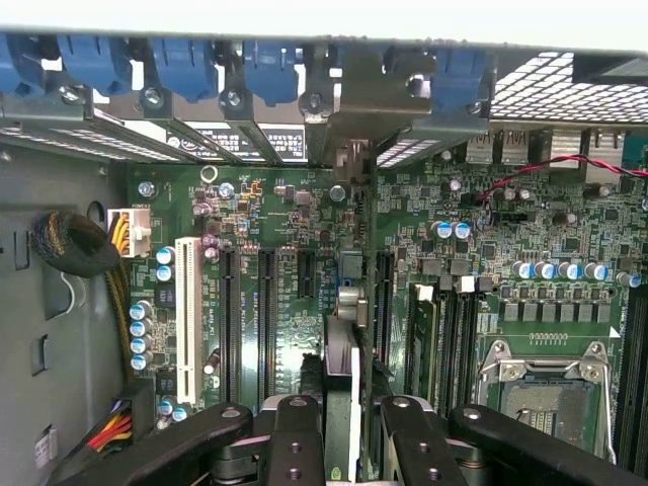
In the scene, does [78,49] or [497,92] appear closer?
[78,49]

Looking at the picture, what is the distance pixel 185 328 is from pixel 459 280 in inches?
5.57

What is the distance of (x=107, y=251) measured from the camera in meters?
0.169

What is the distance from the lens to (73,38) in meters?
0.085

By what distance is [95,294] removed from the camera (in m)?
0.194

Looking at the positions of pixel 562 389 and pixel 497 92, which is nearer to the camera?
pixel 497 92

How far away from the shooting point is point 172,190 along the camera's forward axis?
208 mm

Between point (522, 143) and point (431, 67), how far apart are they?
0.412 ft

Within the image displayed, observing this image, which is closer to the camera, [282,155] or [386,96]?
[386,96]

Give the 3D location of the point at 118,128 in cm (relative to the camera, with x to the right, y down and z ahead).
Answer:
(-6.0, -3.5, 11.7)

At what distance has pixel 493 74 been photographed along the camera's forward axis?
4.02 inches

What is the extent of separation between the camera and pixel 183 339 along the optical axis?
0.205 m

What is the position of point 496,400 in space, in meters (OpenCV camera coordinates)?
(0.098, 0.086, 0.223)

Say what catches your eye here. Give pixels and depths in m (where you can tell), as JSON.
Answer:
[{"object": "motherboard", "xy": [272, 201], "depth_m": 0.211}, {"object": "empty CPU socket", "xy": [537, 375], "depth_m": 0.222}, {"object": "gpu", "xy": [343, 375]}, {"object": "blue slot clips", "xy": [181, 65], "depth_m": 0.086}]

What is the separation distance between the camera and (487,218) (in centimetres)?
21.2

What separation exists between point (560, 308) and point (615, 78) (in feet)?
0.536

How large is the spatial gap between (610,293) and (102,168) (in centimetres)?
27.7

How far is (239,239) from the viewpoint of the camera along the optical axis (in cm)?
21.2
